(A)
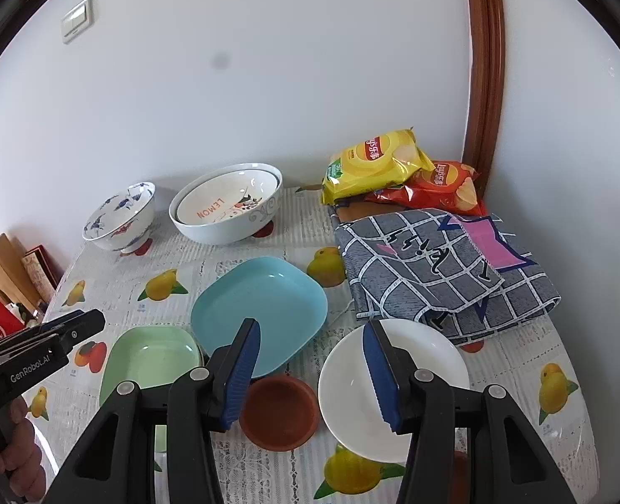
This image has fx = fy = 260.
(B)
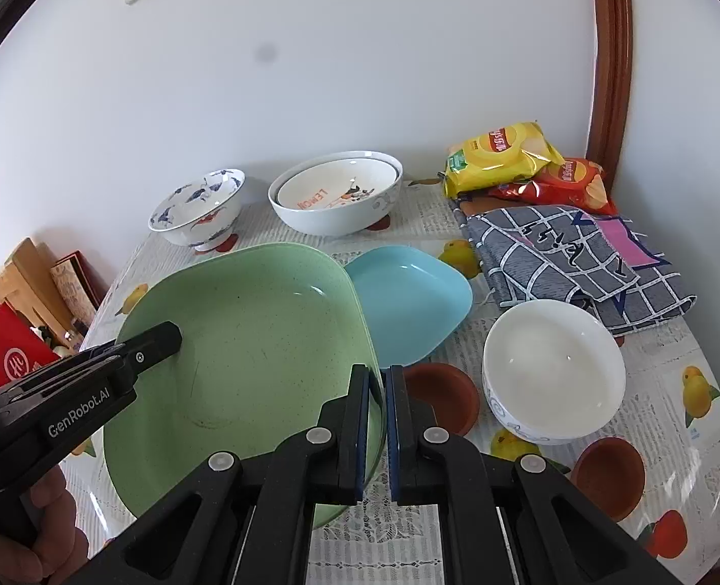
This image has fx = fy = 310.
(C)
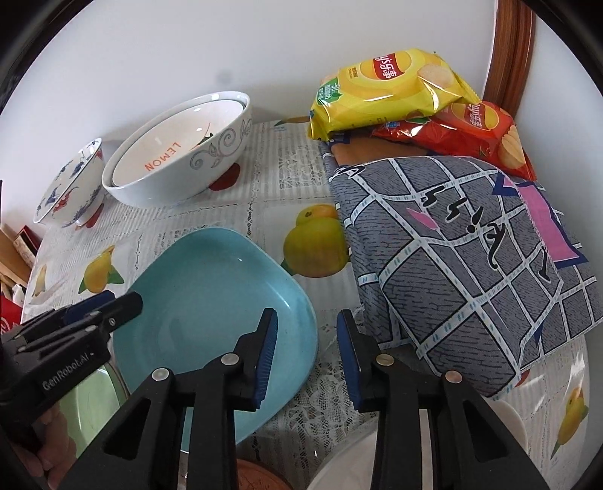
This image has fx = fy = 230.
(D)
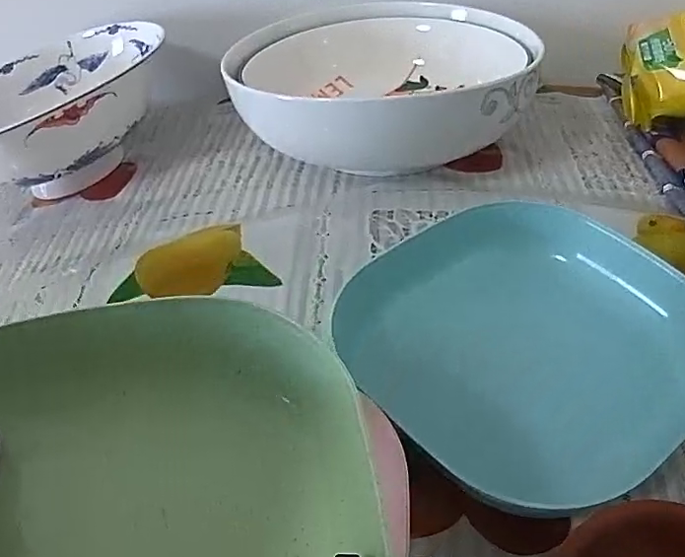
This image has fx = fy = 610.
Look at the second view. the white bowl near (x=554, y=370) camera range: 22.8 centimetres
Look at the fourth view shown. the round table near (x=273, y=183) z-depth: 36.7 centimetres
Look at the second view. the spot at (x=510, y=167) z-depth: 37.5 centimetres
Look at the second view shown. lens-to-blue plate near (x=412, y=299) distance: 32.5 centimetres
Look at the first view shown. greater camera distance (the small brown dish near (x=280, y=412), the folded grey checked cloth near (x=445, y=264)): The folded grey checked cloth
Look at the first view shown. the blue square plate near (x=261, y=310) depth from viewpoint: 29.5 centimetres
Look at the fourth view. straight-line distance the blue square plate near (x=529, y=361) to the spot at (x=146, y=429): 15.1 centimetres
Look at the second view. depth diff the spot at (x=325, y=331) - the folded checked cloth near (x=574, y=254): -14.9 centimetres
